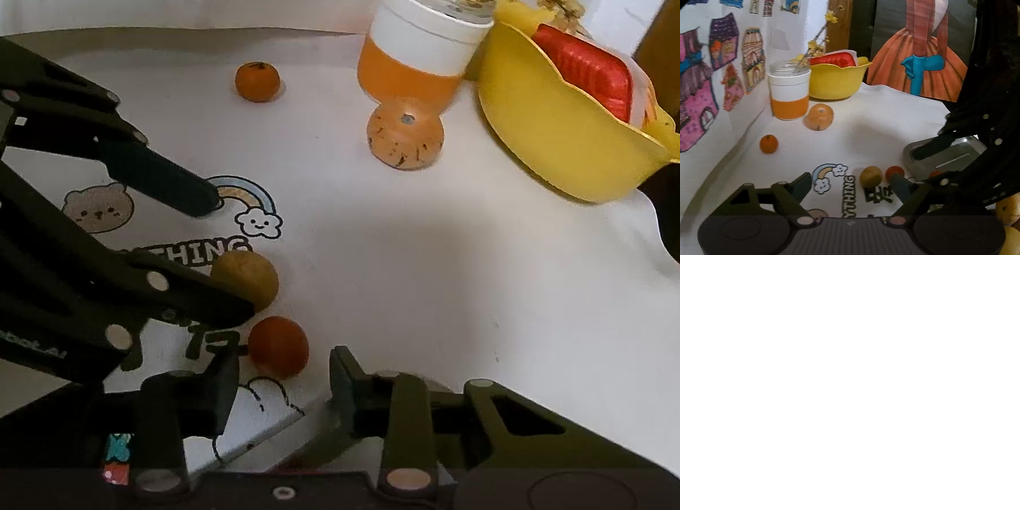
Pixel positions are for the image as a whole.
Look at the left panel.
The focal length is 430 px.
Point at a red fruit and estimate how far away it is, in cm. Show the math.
Position in the image: (277, 346)
Edge pixels: (277, 316), (277, 381)
Size in pixels = 381 − 316 = 65 px
True size ≈ 2.6 cm
Distance from the camera = focal length × true size ÷ size in pixels = 430 × 2.6 ÷ 65 = 17.2 cm
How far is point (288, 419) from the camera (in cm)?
16.2
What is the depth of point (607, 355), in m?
0.210
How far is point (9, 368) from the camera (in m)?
0.146
